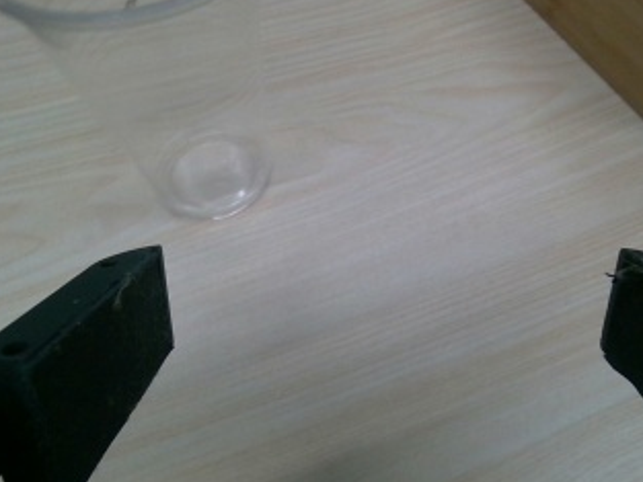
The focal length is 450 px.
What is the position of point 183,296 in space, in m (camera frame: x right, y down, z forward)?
(-0.050, 0.020, 0.166)

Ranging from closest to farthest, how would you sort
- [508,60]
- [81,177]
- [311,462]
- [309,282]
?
[311,462]
[309,282]
[81,177]
[508,60]

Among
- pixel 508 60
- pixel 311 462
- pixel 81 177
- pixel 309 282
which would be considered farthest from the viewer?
pixel 508 60

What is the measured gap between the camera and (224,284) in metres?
0.17

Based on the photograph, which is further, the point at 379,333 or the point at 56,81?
the point at 56,81

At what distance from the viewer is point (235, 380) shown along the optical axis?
0.15 m

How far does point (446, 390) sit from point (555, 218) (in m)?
0.09

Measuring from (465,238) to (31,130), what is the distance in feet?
0.66

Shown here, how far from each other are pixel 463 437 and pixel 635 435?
2.15 inches

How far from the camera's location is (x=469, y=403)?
14.2 cm

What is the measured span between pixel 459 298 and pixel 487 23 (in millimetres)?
166

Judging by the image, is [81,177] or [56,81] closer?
[81,177]

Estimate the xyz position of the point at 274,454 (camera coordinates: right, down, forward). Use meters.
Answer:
(-0.014, 0.066, 0.138)

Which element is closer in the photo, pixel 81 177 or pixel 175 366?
pixel 175 366

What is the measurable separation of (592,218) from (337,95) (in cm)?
12.5

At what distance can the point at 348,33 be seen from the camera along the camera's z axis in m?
0.24

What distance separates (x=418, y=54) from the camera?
228 mm

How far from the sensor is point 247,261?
0.563ft

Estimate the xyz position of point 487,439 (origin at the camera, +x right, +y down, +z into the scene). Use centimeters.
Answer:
(5.2, 6.2, 13.6)

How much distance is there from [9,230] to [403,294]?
157mm

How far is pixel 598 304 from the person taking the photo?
0.16 m

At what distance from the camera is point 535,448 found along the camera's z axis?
134mm

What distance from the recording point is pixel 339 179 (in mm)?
189
